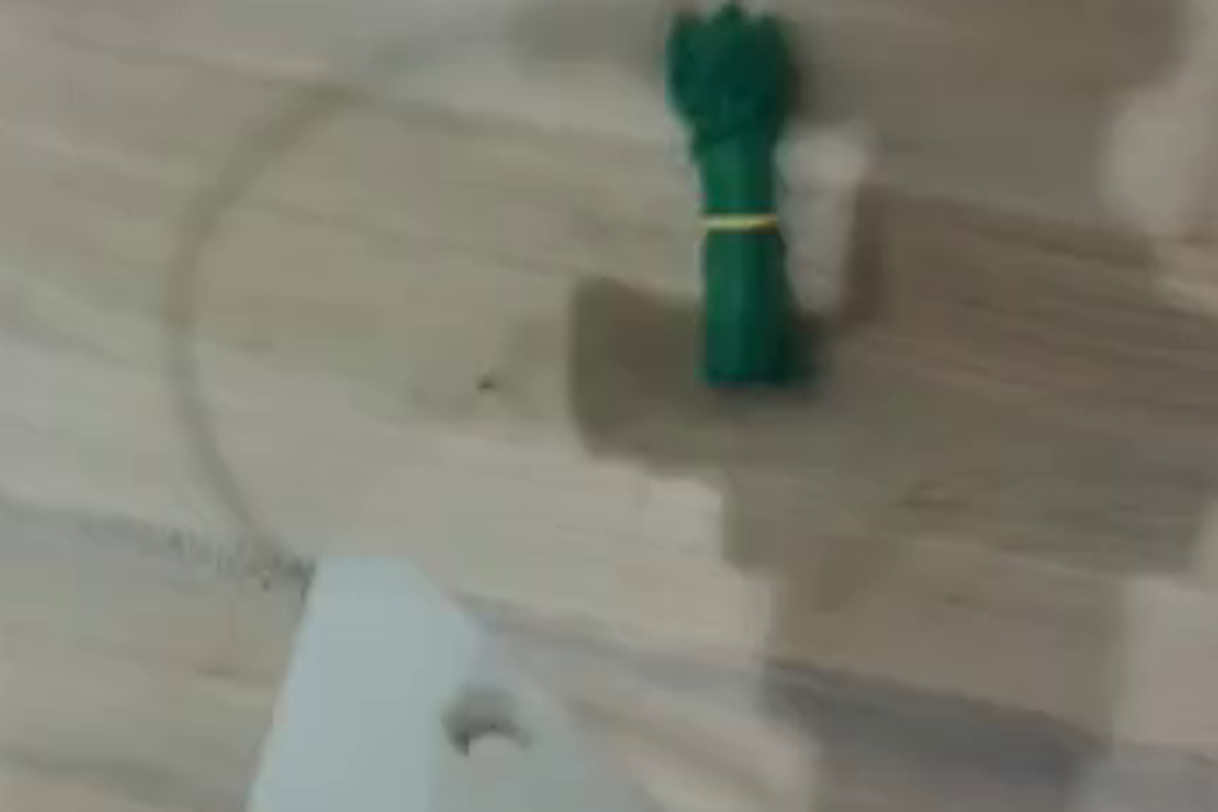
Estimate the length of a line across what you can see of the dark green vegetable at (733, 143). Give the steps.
True size ~ 9.7 cm
Endpoints: (728, 1), (743, 386)
Size in the image = sqrt((743 - 728)**2 + (386 - 1)**2) = 385 px
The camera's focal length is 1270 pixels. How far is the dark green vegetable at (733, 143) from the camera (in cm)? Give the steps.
Depth = focal length * true size / size in the image = 1270 * 9.7 / 385 = 32.0 cm
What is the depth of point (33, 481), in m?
0.388
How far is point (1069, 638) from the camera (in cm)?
36.0
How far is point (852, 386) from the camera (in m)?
0.354
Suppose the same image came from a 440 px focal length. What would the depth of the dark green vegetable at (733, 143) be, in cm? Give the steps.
Depth = focal length * true size / size in the image = 440 * 9.7 / 385 = 11.1 cm
